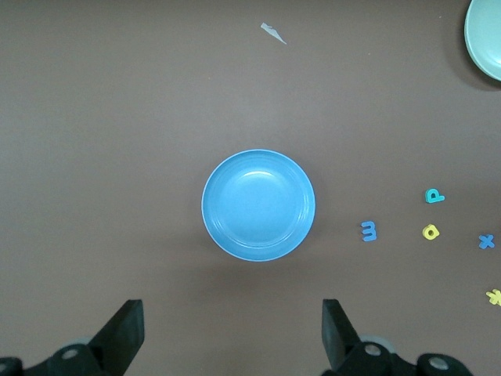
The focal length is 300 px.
> What is the full left/right, up/down, forward/back move of the jaws toward the blue plate at [258, 197]?
a. right by 20 mm / up by 17 mm / forward by 389 mm b. left by 20 mm / up by 17 mm / forward by 389 mm
a. right by 20 mm / up by 17 mm / forward by 389 mm
